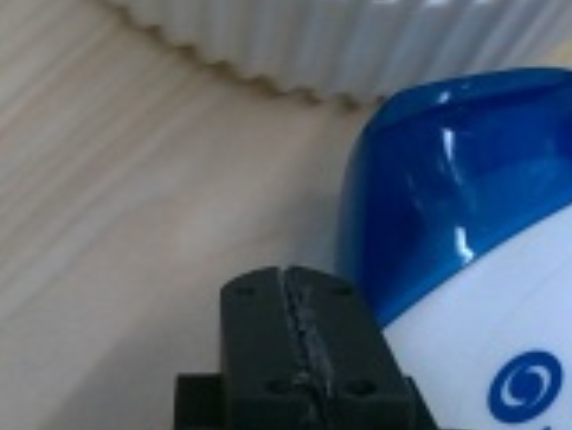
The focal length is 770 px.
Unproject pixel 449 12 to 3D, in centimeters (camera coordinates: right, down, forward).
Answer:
(2.5, -3.1, 12.4)

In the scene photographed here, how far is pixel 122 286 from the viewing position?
0.128 metres

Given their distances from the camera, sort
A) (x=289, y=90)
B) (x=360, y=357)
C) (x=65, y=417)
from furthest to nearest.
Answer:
(x=289, y=90), (x=65, y=417), (x=360, y=357)

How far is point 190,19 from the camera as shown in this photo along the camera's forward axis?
0.137 meters

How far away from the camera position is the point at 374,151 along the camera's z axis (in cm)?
10.5

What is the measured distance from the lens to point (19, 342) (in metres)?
0.120

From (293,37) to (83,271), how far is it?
0.171 feet

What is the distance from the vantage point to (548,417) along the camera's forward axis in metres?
0.107

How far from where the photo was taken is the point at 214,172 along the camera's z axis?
14.0 cm

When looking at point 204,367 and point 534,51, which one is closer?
point 204,367

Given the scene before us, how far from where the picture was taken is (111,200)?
135mm

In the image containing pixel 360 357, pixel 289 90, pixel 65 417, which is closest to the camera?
pixel 360 357

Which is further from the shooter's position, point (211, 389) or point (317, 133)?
point (317, 133)

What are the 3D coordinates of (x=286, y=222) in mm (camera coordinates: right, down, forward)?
(0, 1, 138)

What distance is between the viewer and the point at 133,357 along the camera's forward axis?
12.2 cm

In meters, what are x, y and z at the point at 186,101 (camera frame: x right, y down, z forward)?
(-0.019, -0.021, 0.146)

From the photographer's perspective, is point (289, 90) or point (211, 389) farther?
point (289, 90)

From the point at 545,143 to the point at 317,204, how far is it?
4.0cm

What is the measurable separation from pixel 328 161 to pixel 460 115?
0.045 m

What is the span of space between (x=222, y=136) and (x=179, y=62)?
0.018 m

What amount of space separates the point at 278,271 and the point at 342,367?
28 mm

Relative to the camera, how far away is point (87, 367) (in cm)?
12.0
